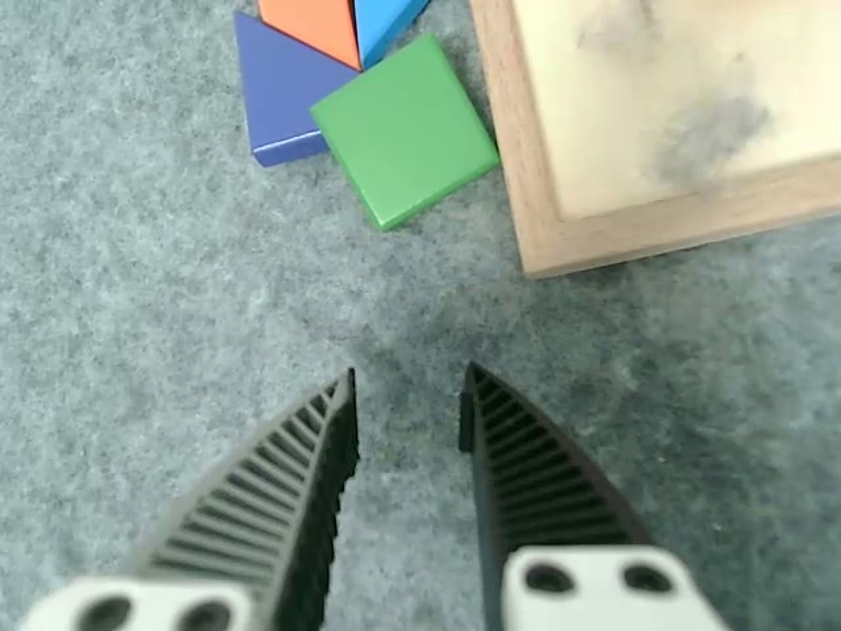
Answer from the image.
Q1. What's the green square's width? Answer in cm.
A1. 3.4 cm

